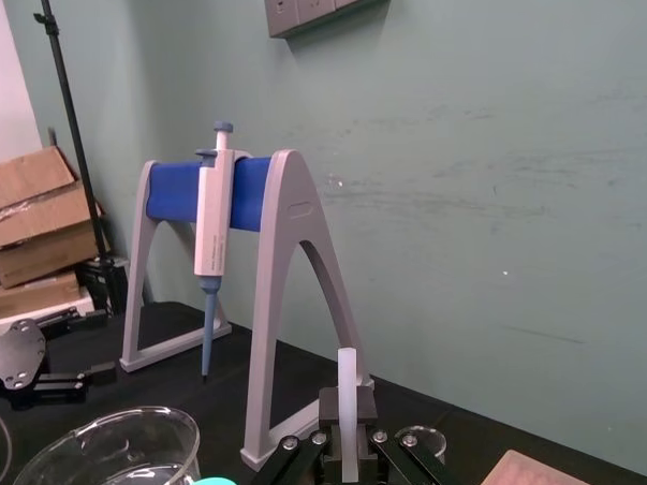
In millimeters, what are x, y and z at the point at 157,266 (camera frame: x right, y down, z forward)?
(-628, 91, 1587)

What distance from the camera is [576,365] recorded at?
59.1cm

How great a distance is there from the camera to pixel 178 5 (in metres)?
1.045

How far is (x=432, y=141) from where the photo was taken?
0.664 meters

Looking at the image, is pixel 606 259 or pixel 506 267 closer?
pixel 606 259

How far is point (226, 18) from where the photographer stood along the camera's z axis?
3.053 feet

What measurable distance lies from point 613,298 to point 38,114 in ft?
8.020

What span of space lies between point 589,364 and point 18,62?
8.475 feet

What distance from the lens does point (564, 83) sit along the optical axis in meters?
0.524

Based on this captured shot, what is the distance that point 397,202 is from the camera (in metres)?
0.735

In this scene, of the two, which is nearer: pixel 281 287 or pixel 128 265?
pixel 281 287

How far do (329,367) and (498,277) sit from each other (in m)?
0.299

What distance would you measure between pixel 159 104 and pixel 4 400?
92.4 cm

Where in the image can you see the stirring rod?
[347, 397]

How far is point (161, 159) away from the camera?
129.2cm

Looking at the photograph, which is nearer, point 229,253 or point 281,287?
point 281,287

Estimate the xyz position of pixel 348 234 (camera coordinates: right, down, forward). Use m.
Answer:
(0.048, -0.016, 0.833)

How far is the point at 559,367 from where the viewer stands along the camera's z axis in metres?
0.609
